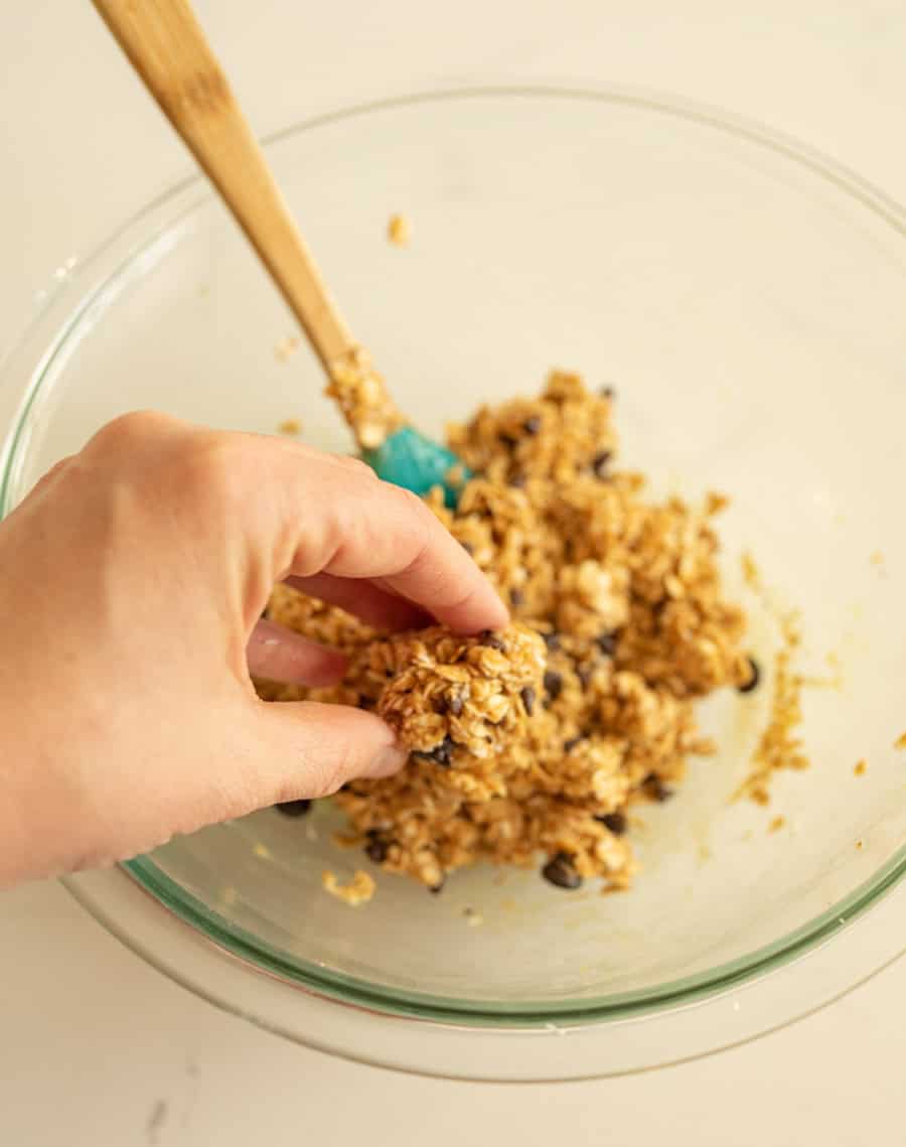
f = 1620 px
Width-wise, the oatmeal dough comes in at thirteen centimetres.
